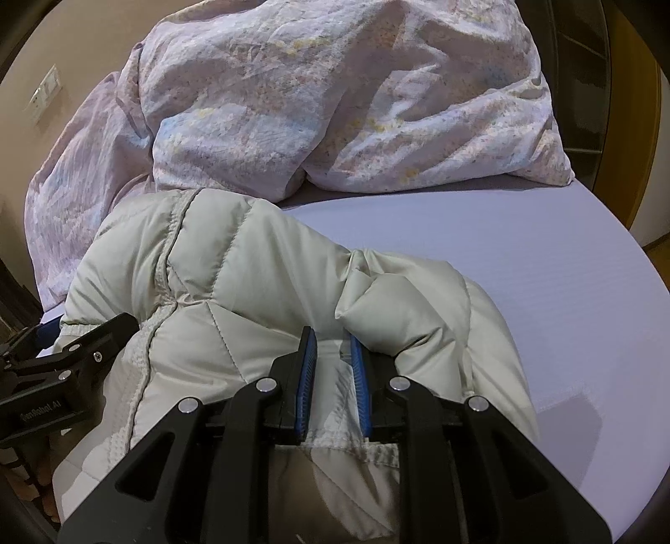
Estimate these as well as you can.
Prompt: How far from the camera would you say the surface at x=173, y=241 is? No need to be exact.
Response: About 11 cm.

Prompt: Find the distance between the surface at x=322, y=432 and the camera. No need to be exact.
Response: 8 cm.

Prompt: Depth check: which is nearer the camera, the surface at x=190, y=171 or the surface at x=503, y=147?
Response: Should be the surface at x=503, y=147.

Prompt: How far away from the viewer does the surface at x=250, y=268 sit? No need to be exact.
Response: Maybe 11 cm.

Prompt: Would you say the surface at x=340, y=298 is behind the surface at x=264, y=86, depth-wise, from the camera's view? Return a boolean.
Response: False

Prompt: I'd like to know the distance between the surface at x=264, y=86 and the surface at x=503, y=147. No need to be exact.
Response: It comes to 26 cm.

